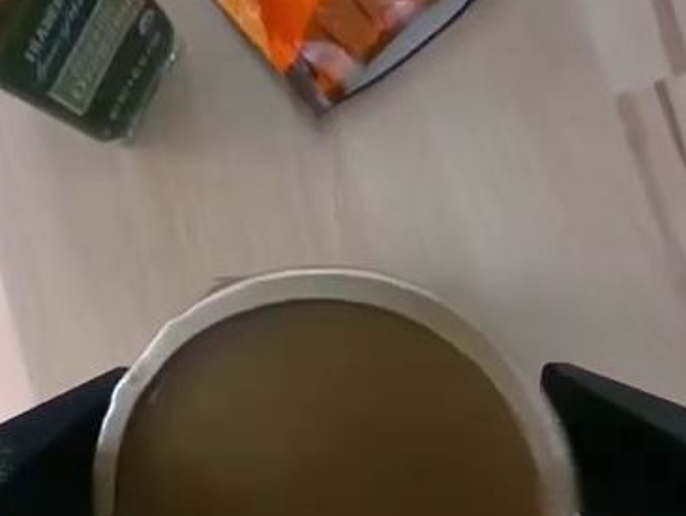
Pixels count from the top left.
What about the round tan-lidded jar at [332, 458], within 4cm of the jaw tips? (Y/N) Y
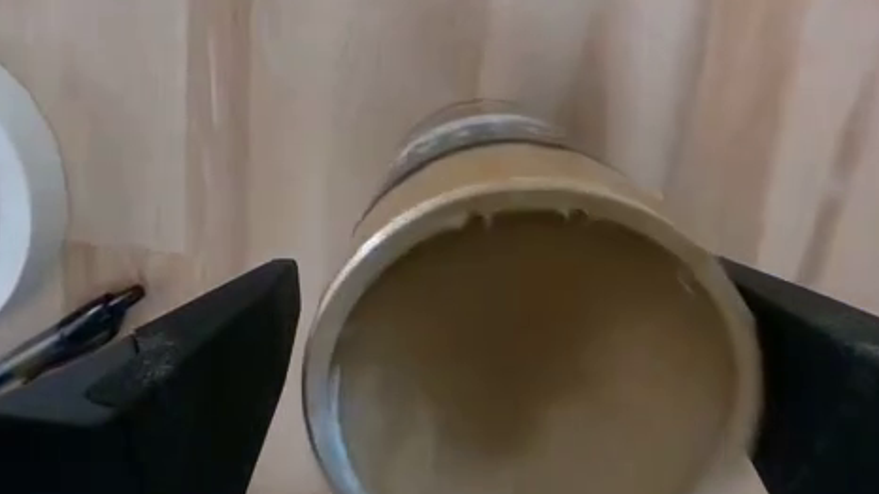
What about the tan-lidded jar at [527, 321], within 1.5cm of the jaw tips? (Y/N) N
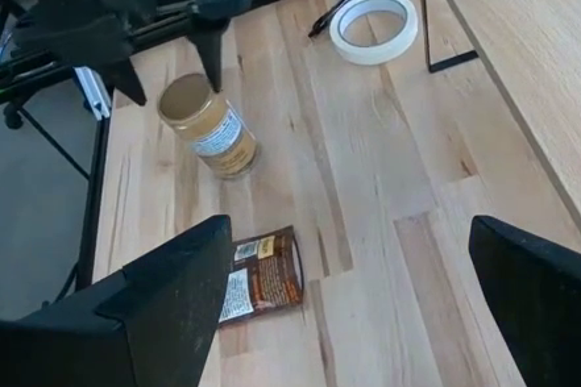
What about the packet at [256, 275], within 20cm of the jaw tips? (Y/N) N
